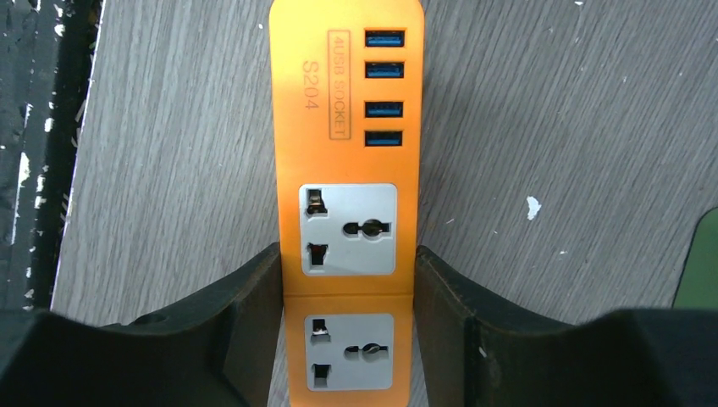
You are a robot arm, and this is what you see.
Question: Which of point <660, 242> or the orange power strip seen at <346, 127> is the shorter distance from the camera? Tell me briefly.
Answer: Closer: the orange power strip seen at <346, 127>

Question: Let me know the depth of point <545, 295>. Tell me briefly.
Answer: Approximately 17.3 centimeters.

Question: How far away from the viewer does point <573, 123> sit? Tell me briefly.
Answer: About 15.3 centimeters.

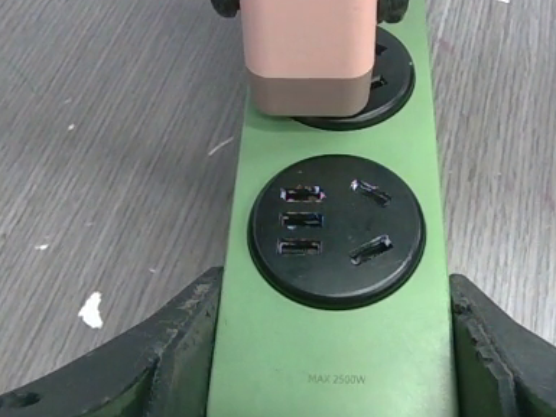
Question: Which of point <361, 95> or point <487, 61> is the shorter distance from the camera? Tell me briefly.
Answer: Closer: point <361, 95>

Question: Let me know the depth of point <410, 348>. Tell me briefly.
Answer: Approximately 11.4 centimeters.

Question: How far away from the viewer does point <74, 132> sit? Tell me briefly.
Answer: About 21.3 centimeters.

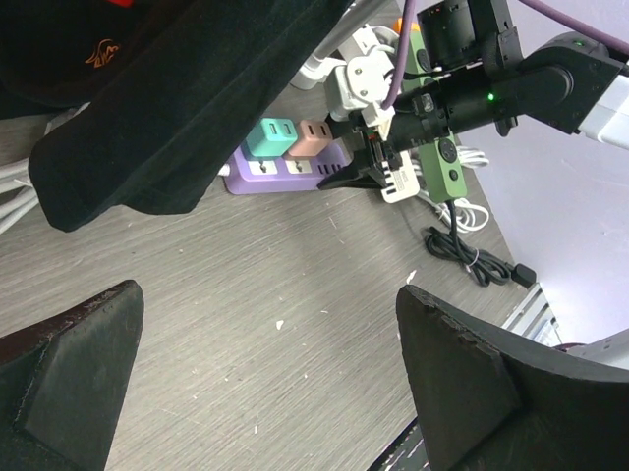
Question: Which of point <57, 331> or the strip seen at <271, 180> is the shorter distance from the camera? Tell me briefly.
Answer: Closer: point <57, 331>

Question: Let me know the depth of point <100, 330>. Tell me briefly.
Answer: Approximately 10.6 centimeters.

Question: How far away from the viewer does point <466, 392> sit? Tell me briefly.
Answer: About 9.6 centimeters.

